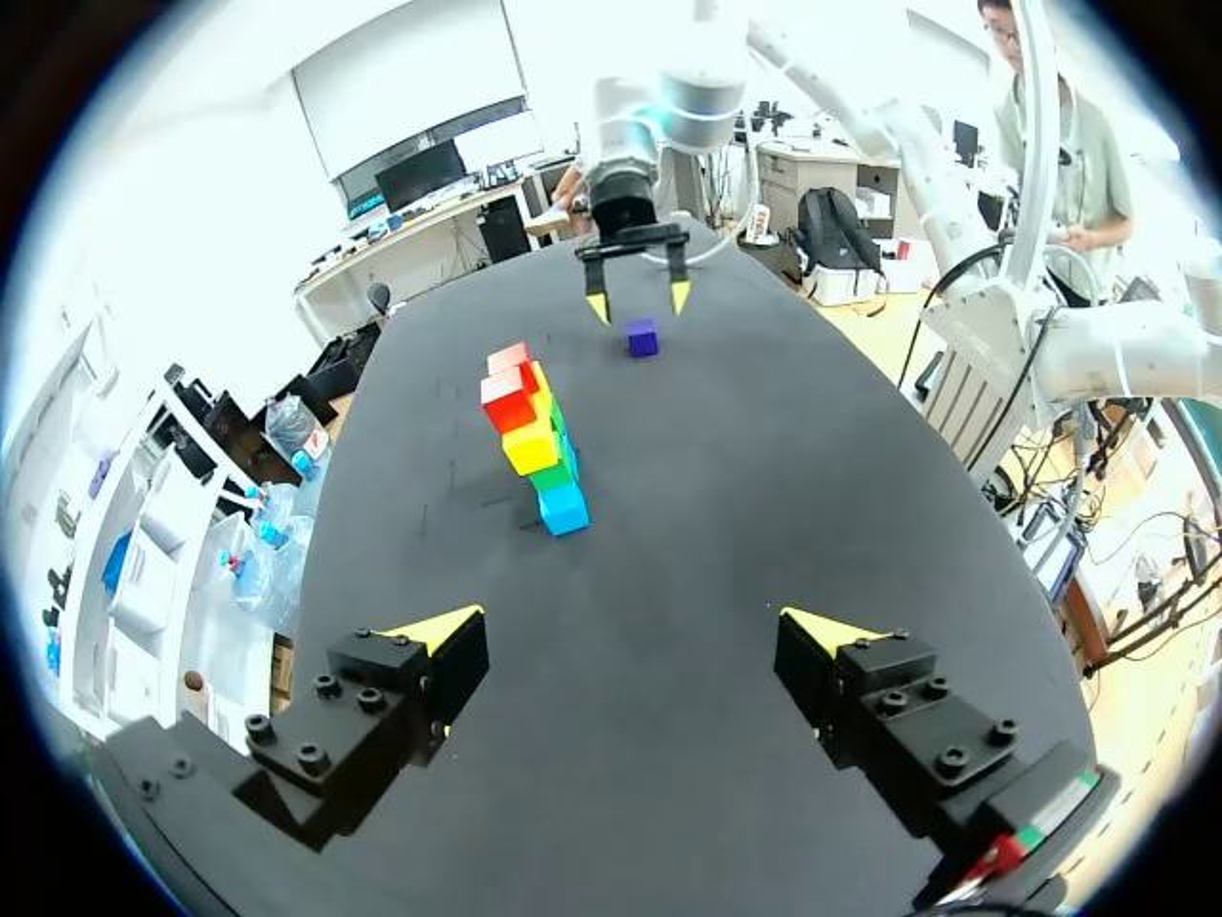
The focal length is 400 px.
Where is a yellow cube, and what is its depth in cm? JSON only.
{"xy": [531, 447], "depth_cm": 26.7}
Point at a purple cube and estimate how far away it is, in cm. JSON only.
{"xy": [642, 333], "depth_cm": 42.3}
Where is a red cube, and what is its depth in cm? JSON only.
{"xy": [503, 392], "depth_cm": 25.5}
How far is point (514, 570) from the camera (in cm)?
30.6
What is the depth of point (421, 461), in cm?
40.7
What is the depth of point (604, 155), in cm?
37.1
